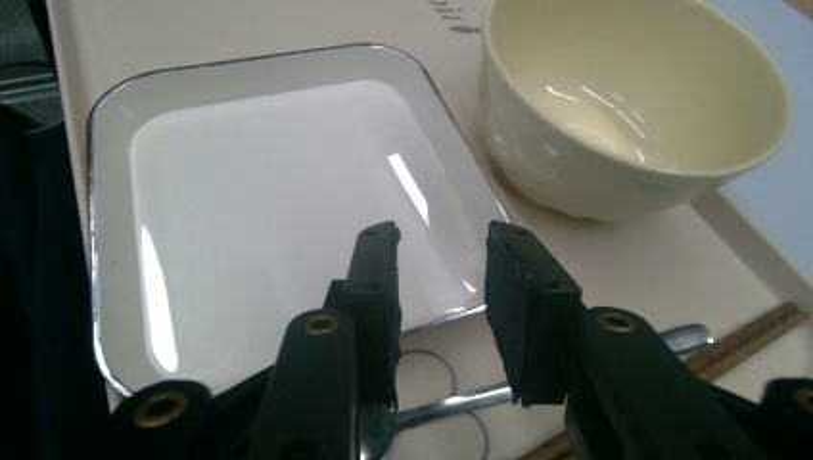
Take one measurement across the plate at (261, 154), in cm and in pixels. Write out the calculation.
Physical span ≈ 16.6 cm
Opposite edges: (92, 244), (491, 190)
Span in the image = √((491 − 92)² + (244 − 190)²) = 403 px
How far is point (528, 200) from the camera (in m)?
0.197
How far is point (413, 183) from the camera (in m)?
0.195
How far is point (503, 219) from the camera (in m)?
0.191
